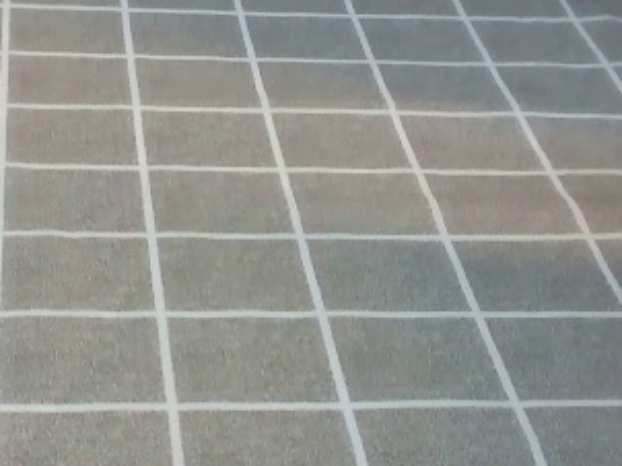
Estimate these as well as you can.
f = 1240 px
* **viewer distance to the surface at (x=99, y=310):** 36.9 centimetres
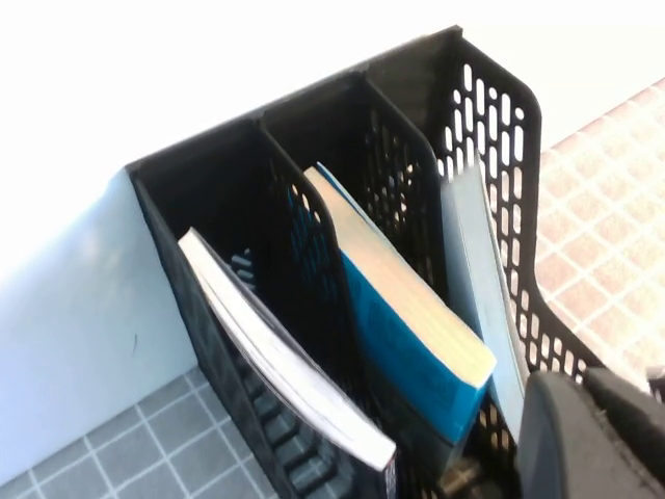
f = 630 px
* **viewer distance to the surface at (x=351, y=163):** 50.0 centimetres
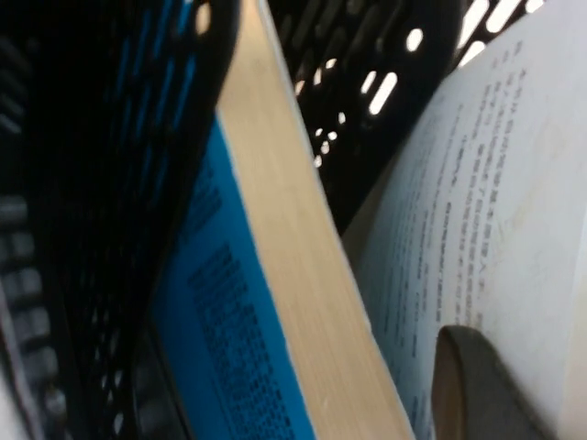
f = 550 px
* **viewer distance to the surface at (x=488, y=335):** 10.5 centimetres
